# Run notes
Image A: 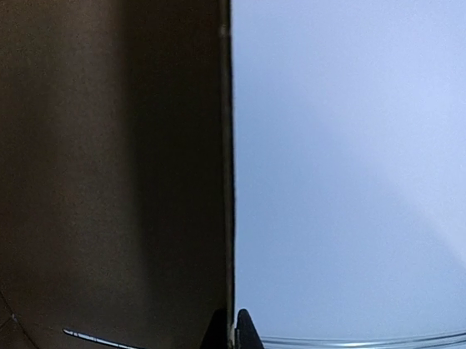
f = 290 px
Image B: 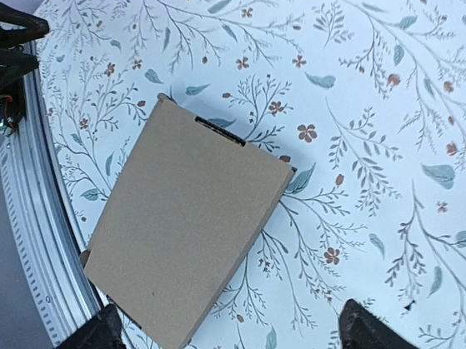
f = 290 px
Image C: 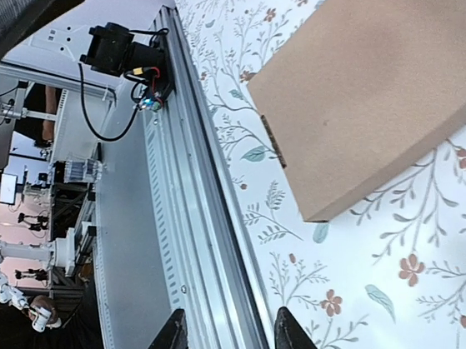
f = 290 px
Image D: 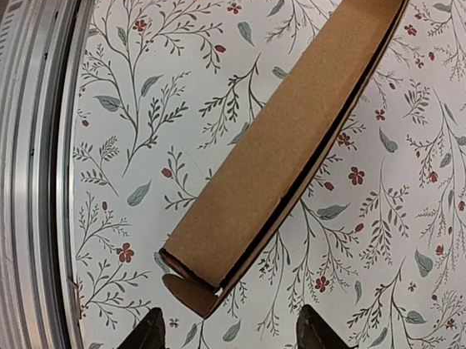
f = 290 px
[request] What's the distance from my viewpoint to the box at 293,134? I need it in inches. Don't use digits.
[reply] five inches
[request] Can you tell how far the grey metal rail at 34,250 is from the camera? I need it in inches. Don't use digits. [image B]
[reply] thirteen inches
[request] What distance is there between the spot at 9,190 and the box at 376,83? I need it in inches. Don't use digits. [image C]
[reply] one hundred forty-seven inches
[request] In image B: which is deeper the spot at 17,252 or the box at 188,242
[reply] the spot at 17,252
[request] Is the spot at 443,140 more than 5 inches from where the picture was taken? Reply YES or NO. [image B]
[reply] YES
